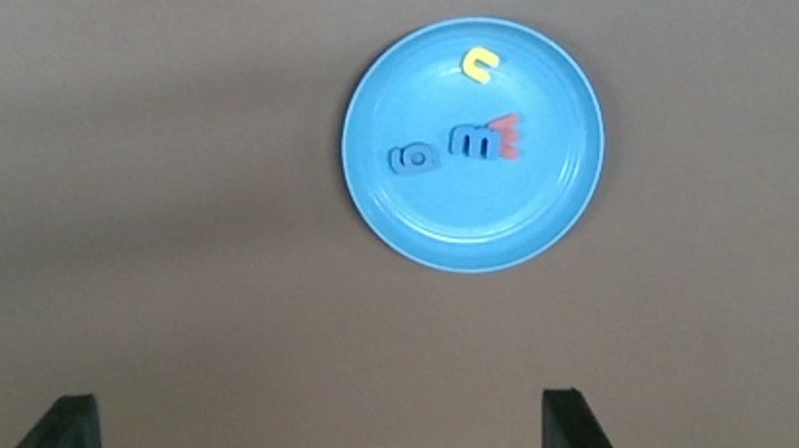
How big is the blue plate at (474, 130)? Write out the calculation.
Physical size ≈ 19.9 cm
Opposite edges: (342, 144), (604, 144)
Size in pixels = 604 - 342 = 262 px
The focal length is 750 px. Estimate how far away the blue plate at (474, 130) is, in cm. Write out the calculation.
Distance from the camera = focal length × physical size / size in pixels = 750 × 19.9 / 262 = 57.0 cm
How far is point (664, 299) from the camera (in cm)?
61.6
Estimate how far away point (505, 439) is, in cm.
64.2
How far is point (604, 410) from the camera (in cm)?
63.6
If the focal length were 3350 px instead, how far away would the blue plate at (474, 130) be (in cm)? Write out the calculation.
Distance from the camera = focal length × physical size / size in pixels = 3350 × 19.9 / 262 = 254.4 cm
